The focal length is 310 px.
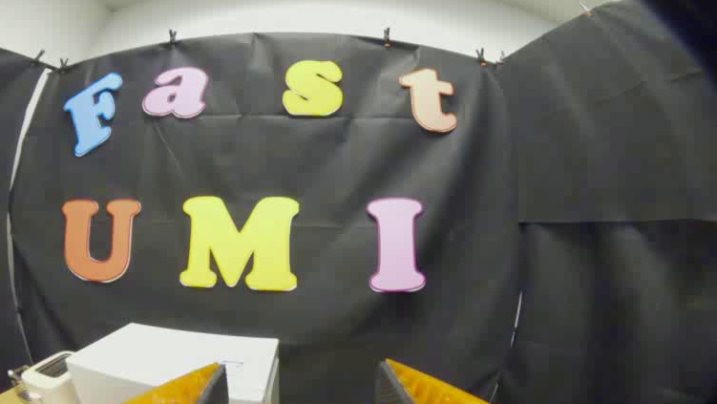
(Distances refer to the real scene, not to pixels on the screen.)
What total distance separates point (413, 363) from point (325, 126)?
0.884 metres

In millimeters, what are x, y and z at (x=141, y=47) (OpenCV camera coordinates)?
(-766, -749, 817)

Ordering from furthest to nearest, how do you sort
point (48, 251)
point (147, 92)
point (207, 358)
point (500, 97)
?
point (500, 97) > point (147, 92) > point (48, 251) > point (207, 358)

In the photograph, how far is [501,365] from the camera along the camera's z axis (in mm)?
871

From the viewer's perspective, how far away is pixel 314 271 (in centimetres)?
84.0

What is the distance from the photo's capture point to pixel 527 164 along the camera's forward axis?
94.1 centimetres

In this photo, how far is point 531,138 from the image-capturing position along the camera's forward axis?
0.925 meters

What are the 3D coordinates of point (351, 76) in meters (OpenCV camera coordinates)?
(-0.001, -0.490, 0.971)

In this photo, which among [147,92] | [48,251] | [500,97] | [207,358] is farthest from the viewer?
[500,97]

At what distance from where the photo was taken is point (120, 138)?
75.5 cm

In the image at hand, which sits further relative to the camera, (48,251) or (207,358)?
(48,251)

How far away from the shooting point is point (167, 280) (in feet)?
2.463

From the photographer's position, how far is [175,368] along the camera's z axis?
412 mm

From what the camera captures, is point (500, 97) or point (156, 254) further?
point (500, 97)

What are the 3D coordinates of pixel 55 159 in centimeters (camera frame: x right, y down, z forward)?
(-92.5, -22.0, 59.6)

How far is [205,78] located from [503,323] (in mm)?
1377

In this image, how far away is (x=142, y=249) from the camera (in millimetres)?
730

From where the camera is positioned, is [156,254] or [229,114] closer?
[156,254]

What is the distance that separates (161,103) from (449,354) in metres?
1.342

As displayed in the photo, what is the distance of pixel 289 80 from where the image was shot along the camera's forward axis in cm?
92.7

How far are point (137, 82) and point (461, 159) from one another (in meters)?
1.154

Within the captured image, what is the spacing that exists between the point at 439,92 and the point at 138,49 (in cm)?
113.5

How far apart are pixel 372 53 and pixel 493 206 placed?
0.733 m
